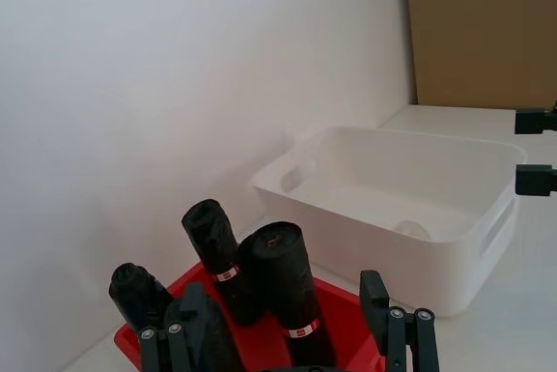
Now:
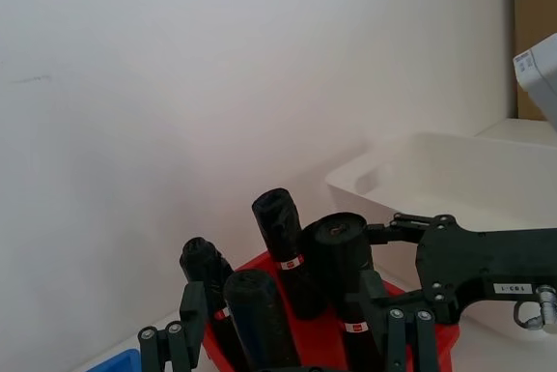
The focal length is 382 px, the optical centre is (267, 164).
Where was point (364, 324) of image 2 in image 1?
[307, 328]
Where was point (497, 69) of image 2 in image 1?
[397, 61]
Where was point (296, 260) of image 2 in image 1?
[233, 270]
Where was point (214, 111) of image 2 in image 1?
[130, 121]
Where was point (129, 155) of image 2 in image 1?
[35, 177]
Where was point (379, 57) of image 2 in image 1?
[293, 55]
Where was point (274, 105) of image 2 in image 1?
[193, 110]
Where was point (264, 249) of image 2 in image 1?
[197, 261]
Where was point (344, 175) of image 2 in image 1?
[269, 175]
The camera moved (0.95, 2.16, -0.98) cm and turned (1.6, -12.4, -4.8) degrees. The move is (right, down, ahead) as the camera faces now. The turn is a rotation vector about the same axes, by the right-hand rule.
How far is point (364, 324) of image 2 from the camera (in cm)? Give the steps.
Same point in image 1: (307, 328)
Lens distortion: small
Corrected for the turn = (307, 328) rotated by (-1.6, 12.4, 4.8) degrees = (379, 355)
Shift in y = 355 - 324 = 31 px
Pixels from centre = 355 - 164 = 191 px
Depth = (focal length * move down - pixels from centre * move ahead) / shift = (382 * 2.16 - 191 * (-0.98)) / 31 = (825.12 - (-187.18)) / 31 = 1012.3 / 31 = 32.7 cm
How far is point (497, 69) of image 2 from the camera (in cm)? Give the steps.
Same point in image 1: (397, 61)
Lens distortion: small
Corrected for the turn = (397, 61) rotated by (-1.6, 12.4, 4.8) degrees = (506, 78)
Shift in x = 506 - 497 = 9 px, too small to triangulate
Estimated depth: about 79.1 cm
